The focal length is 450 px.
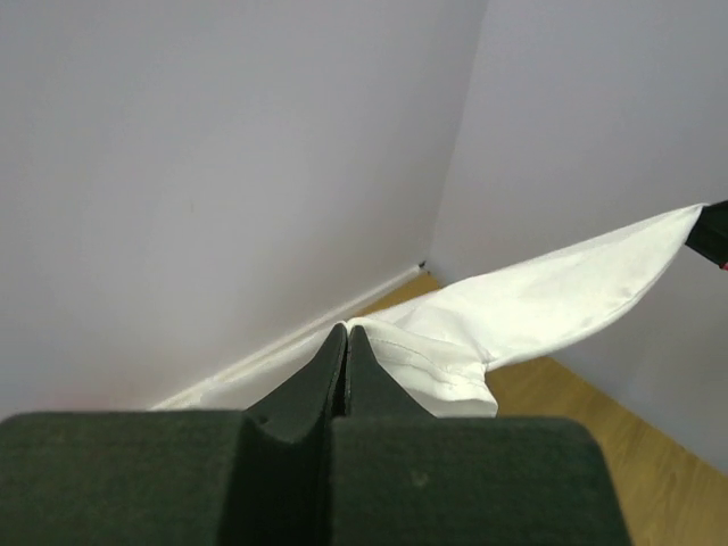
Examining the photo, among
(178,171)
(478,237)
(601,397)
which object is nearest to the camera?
(178,171)

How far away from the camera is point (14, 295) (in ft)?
1.536

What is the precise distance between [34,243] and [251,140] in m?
0.267

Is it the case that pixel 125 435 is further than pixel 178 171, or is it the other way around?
pixel 178 171

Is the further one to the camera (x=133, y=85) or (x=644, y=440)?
(x=644, y=440)

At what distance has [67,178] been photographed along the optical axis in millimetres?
445

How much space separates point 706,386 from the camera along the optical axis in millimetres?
718

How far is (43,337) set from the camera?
0.515 meters

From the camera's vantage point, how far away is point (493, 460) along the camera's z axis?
31 millimetres

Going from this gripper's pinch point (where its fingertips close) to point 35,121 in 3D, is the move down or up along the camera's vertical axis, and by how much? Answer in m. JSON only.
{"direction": "up", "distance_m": 0.162}

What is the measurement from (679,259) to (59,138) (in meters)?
0.821

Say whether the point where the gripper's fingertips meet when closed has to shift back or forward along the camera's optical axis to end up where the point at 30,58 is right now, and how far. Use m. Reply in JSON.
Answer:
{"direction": "forward", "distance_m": 0.229}

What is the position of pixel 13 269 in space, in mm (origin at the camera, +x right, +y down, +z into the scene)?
(-365, -10, 454)

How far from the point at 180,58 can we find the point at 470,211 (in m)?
0.629

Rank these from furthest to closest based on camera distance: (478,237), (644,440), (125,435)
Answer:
1. (478,237)
2. (644,440)
3. (125,435)

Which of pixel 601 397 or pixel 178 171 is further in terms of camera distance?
pixel 601 397

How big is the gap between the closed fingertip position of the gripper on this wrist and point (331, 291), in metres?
0.721

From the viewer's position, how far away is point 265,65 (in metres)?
0.528

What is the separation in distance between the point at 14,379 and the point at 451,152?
792 mm

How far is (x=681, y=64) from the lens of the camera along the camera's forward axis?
1.926 ft

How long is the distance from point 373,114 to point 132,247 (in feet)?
1.310

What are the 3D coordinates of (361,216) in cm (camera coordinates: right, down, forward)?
(-1.1, -11.2, 80.8)

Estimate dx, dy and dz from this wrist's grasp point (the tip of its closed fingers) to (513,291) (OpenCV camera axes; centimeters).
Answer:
(9.9, -1.0, 13.1)

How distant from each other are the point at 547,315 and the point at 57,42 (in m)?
0.459

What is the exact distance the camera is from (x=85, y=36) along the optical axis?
1.297 feet

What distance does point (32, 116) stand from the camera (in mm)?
399

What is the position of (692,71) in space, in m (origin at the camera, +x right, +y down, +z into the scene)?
(0.430, -0.274, 0.582)
